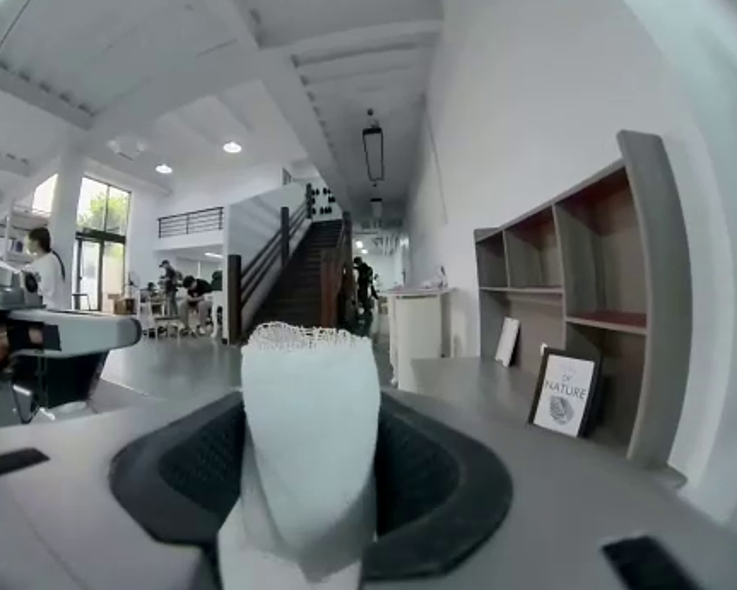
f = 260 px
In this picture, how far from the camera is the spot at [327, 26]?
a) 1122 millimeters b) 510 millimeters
a)
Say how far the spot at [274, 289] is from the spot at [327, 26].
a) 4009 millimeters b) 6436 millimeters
a)
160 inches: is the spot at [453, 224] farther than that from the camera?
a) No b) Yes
a)
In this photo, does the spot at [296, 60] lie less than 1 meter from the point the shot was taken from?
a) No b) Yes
a)
